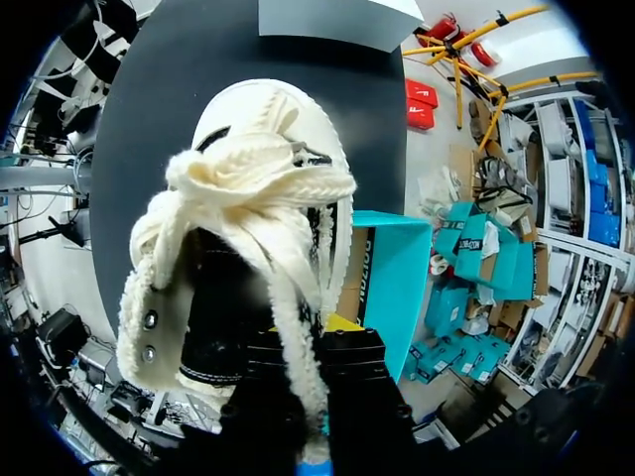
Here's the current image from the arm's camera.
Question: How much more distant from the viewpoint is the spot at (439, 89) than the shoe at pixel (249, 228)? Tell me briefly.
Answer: by 41.6 in

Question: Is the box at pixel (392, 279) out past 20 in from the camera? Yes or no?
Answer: No

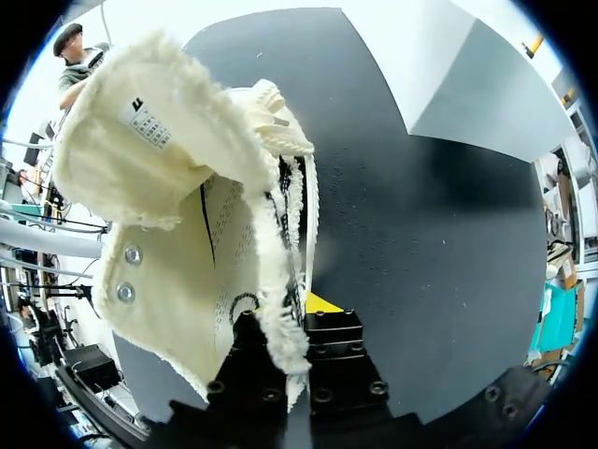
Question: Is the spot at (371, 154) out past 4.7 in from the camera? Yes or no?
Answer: Yes

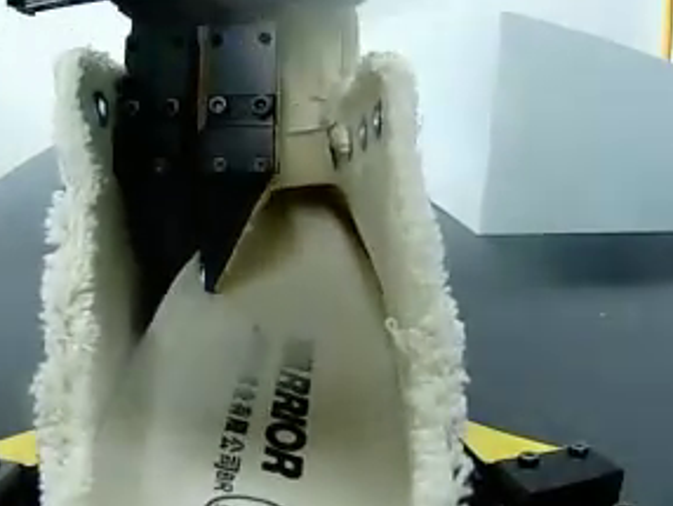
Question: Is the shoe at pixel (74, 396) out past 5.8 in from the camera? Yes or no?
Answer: No

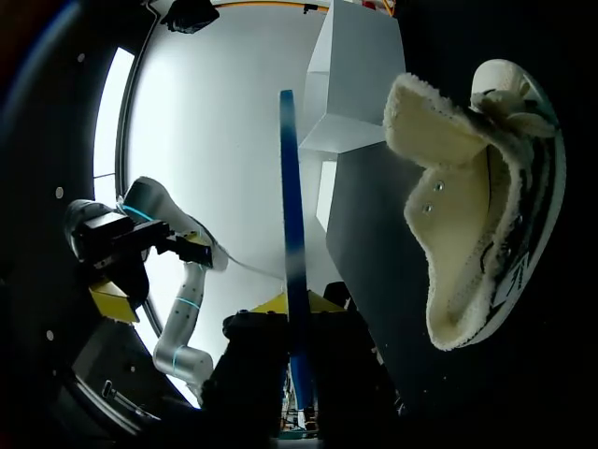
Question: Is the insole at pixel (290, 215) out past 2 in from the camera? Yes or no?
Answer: Yes

